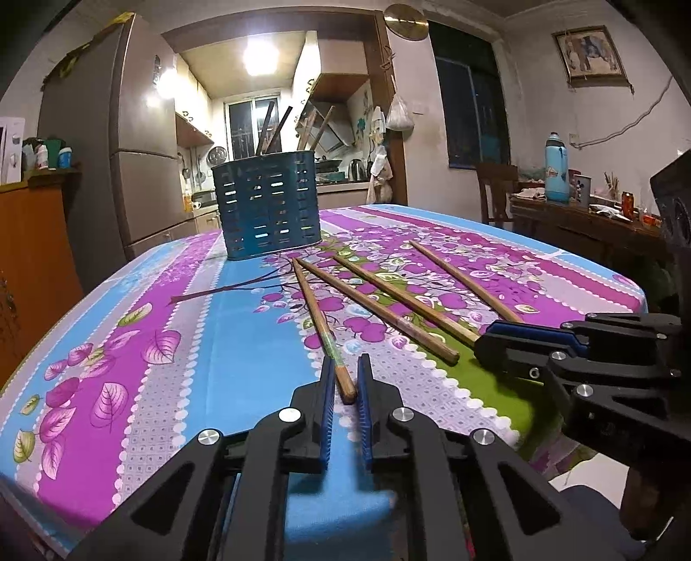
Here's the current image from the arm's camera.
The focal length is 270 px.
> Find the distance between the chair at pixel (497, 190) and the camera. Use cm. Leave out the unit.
169.9
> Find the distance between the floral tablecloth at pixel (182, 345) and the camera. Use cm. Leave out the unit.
16.6
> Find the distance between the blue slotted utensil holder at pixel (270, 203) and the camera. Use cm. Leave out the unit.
34.1
